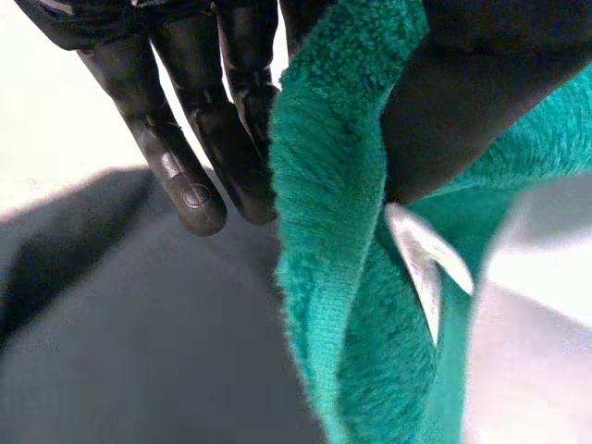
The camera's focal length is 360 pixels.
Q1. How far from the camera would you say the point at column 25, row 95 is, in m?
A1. Around 0.486 meters.

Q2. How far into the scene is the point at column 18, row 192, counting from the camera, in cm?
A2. About 51.4 centimeters from the camera.

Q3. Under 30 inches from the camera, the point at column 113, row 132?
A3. yes

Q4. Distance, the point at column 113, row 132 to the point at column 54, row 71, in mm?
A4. Approximately 104 millimeters.

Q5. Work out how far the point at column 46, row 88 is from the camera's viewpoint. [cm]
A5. Close to 49.4 centimeters.

